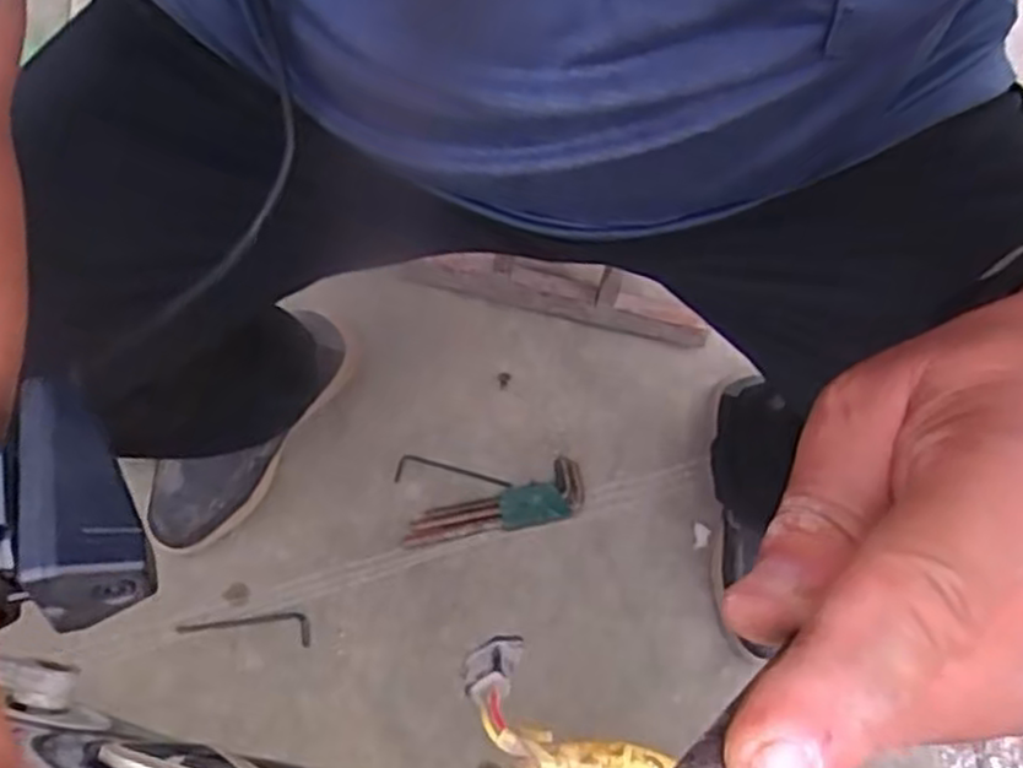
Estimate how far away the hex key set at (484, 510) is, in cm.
83.8
